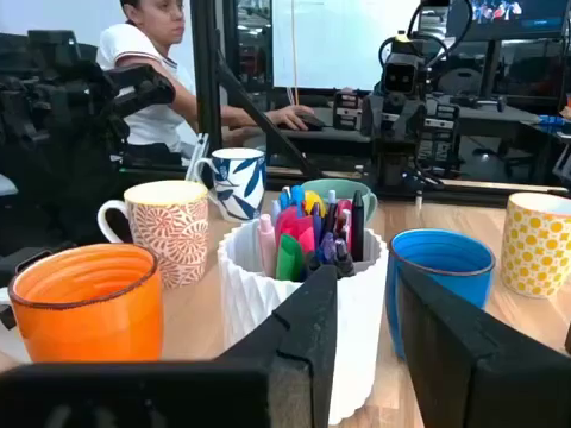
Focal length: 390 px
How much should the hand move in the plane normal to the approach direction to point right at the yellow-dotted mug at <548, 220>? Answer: Right by 212 mm, down by 92 mm.
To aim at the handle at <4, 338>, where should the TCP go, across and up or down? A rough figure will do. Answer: Left by 247 mm, down by 122 mm.
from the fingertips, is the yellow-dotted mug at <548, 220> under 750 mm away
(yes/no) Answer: Yes.
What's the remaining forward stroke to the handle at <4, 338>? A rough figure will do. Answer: 127 mm.
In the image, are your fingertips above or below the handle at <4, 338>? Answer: Above.
